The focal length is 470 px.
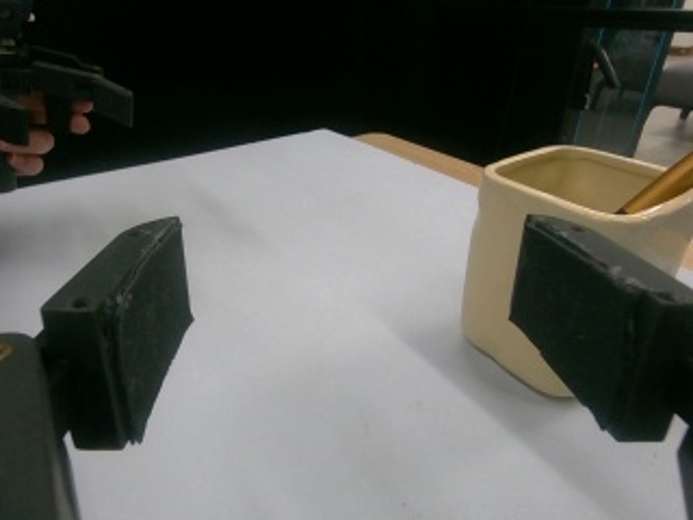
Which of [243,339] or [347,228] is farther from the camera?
[347,228]

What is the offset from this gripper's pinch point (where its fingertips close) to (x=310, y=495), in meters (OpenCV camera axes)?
(-0.018, 0.096, 0.095)

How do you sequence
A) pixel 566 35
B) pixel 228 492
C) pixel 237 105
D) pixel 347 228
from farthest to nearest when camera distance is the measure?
1. pixel 566 35
2. pixel 237 105
3. pixel 347 228
4. pixel 228 492

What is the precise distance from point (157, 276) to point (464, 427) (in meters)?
0.198

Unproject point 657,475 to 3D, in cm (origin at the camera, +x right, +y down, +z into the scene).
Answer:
(13.8, 9.6, 21.7)

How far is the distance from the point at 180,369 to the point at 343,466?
0.385ft

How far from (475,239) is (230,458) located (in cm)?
16.9

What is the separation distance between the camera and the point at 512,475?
21.6cm

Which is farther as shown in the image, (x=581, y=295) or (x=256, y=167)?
(x=256, y=167)

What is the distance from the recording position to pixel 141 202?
0.489 metres

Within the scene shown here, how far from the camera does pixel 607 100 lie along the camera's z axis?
1710 mm

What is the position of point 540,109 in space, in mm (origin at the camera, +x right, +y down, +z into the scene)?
(581, -454, 1451)

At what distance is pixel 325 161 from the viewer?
1.976 feet

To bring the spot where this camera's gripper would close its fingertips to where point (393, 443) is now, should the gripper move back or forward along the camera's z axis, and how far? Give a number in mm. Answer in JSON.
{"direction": "forward", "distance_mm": 119}

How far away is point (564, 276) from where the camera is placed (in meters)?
0.092

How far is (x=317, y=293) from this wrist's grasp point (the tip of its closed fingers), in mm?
234

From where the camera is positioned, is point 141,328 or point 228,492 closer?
point 141,328

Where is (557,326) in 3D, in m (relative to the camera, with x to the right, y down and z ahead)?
(0.041, 0.013, 0.094)

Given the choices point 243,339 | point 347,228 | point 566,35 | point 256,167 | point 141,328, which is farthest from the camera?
point 566,35

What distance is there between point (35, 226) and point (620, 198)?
48.8 cm

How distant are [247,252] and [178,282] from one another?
0.308 m

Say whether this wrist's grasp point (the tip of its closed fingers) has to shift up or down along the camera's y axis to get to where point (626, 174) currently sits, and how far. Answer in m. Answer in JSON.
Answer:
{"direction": "up", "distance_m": 0.055}

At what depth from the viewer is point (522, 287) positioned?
0.346 feet

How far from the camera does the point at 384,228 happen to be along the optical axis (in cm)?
43.6

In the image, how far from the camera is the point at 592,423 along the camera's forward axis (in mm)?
243

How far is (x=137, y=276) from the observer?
7.8 cm

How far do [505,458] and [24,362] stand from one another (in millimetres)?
216
